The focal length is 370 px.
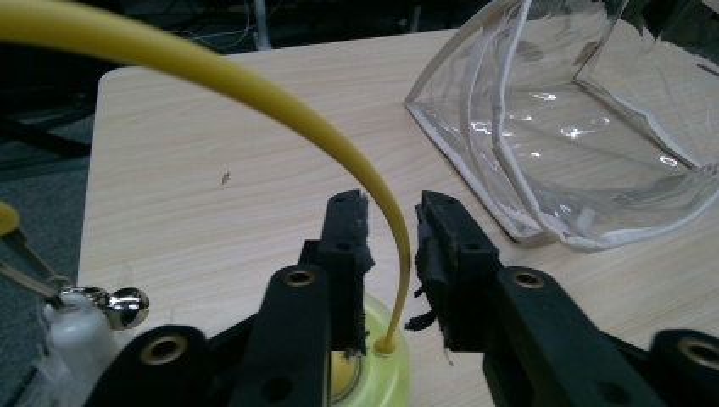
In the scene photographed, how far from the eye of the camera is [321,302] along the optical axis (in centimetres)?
6.4

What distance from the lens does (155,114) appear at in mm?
379

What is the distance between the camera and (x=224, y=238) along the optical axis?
0.288m

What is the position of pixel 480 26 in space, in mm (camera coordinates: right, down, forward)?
(91, -134, 276)

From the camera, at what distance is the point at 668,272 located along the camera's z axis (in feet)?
0.967

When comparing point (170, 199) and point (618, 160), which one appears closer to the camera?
point (170, 199)

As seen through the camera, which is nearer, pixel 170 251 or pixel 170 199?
pixel 170 251

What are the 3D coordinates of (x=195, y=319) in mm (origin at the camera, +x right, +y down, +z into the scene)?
(-109, 77, 244)

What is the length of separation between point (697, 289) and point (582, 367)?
0.336 m

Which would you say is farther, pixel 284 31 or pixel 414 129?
pixel 284 31

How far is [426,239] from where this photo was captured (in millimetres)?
95

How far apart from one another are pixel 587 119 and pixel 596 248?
0.308 metres

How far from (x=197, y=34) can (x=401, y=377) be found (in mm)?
2074

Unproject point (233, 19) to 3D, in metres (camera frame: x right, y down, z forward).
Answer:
(-0.669, -0.976, 1.936)

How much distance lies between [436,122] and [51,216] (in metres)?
1.178

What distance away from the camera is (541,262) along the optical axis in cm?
29.2

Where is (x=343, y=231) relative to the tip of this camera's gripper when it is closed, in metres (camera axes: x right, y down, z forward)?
(-0.013, -0.001, -0.028)

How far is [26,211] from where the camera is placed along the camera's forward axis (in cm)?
105.7

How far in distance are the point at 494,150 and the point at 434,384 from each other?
14.7cm

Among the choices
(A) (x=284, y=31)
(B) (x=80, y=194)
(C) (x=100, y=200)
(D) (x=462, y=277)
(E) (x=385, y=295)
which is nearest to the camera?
(D) (x=462, y=277)

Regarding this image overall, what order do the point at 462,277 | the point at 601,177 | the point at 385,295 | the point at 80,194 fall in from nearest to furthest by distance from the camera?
the point at 462,277, the point at 385,295, the point at 601,177, the point at 80,194

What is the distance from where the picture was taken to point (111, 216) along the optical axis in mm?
293

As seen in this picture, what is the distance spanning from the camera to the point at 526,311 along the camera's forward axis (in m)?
0.062

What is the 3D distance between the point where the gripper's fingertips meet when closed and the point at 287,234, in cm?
19.2

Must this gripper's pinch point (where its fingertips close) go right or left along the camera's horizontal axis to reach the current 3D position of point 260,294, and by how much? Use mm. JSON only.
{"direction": "left", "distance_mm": 80}

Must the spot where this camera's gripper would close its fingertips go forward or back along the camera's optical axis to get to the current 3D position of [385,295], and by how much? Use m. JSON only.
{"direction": "forward", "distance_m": 0.151}
